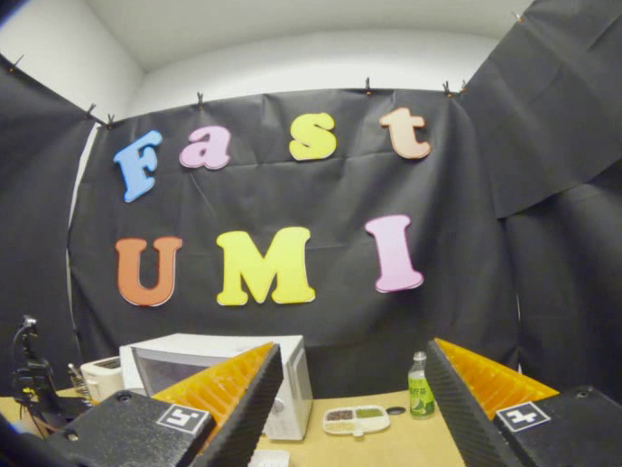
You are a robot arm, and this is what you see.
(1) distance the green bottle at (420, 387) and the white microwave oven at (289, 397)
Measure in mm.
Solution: 298
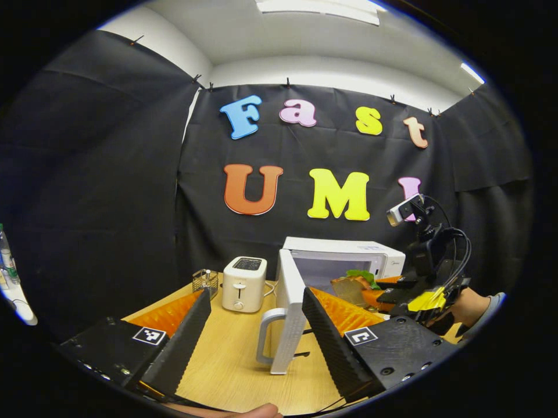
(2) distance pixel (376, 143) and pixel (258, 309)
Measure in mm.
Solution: 1094
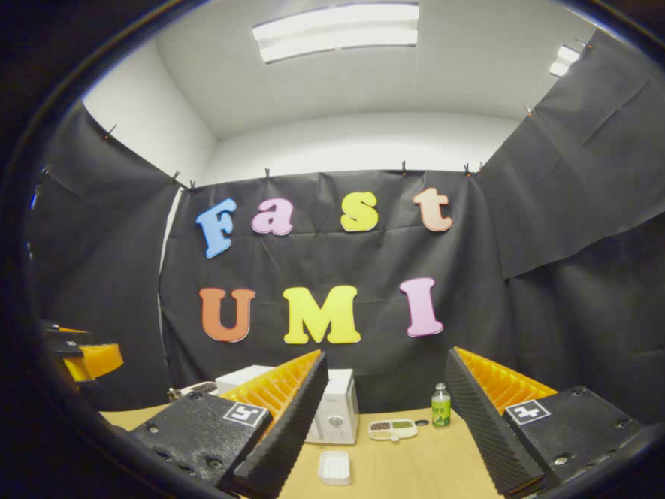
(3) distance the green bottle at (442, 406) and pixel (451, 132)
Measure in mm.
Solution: 2379
